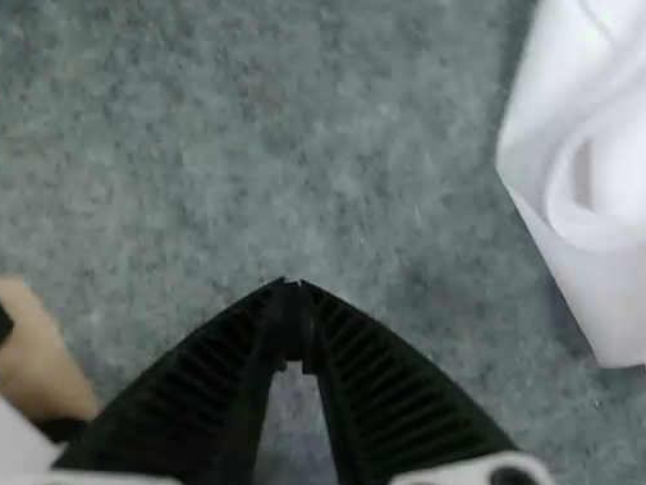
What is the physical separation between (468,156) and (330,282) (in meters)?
0.052

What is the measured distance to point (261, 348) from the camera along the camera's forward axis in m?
0.112

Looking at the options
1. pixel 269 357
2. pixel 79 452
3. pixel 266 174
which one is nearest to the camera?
pixel 79 452

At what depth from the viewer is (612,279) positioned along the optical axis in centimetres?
16.5

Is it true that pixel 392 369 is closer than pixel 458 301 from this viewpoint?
Yes

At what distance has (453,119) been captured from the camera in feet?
0.476

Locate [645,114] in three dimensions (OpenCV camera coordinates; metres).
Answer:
(0.082, -0.033, 0.145)

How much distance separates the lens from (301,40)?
5.36 inches

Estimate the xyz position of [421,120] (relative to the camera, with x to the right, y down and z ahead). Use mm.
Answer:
(25, -31, 145)

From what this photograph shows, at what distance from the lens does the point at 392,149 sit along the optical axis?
0.149 m

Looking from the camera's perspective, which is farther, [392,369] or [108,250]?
[108,250]

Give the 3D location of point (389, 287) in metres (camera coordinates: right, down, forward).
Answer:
(0.019, 0.013, 0.169)

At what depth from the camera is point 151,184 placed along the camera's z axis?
0.506 ft

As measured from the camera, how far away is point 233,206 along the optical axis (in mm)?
157

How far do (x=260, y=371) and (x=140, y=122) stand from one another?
74mm

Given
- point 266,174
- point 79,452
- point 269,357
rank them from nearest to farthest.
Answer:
point 79,452 < point 269,357 < point 266,174

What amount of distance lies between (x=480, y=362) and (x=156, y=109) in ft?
0.397

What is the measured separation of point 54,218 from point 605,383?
0.172m

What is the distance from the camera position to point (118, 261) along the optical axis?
0.542ft

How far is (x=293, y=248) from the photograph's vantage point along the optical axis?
6.40 inches

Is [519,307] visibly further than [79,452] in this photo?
Yes

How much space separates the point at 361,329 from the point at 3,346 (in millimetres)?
124
